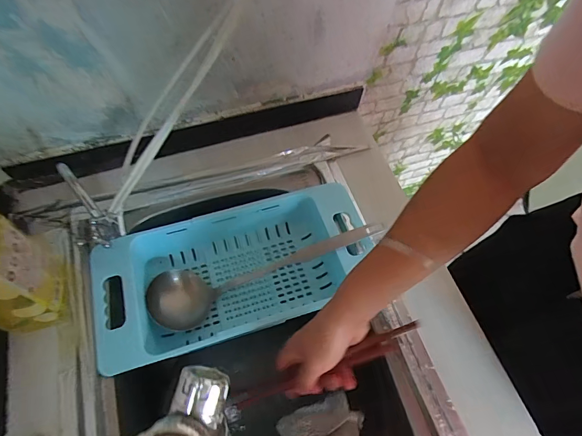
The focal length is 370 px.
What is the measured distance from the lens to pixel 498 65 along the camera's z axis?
0.74 meters

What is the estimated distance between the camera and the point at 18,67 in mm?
416

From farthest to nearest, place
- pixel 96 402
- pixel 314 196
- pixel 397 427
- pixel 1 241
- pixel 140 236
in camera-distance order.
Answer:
pixel 314 196 > pixel 140 236 > pixel 397 427 > pixel 96 402 > pixel 1 241

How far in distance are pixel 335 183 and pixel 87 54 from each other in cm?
37.7

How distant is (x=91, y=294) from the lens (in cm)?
48.6

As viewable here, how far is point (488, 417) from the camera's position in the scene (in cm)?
46.7

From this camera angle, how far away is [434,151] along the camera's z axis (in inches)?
38.03

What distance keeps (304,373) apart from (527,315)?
275mm

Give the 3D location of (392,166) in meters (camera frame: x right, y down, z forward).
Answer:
(0.260, -0.132, 0.956)

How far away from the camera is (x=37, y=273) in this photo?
0.41m

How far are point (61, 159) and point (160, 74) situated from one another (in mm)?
208

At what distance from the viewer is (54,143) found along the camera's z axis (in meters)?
0.52

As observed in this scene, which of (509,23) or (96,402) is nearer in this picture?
(96,402)

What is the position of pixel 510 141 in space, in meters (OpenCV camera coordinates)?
(0.188, -0.066, 0.323)

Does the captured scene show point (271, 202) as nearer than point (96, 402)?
No

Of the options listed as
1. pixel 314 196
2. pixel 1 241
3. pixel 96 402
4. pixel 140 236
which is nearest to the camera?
pixel 1 241

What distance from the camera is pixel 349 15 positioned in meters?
0.52

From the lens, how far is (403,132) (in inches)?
32.85

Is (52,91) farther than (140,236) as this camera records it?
No

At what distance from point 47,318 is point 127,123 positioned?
0.927 ft

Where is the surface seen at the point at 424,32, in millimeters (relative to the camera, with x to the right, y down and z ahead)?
(212, -294, 593)

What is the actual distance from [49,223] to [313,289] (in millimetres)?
406
